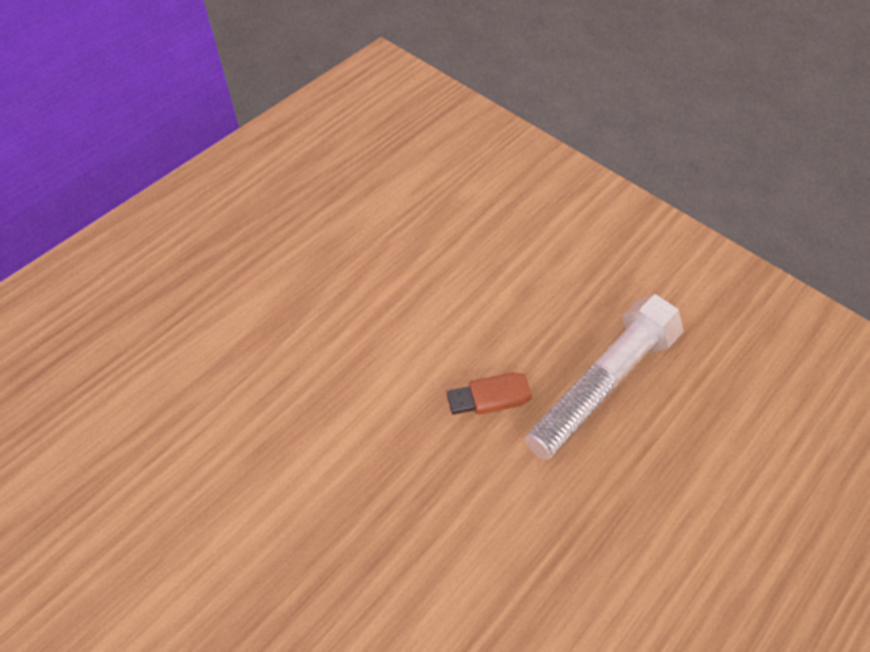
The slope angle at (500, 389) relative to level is 0°.
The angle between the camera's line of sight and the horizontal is 56°.
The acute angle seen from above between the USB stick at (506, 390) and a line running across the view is 13°.
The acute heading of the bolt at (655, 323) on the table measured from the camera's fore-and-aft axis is 43°.
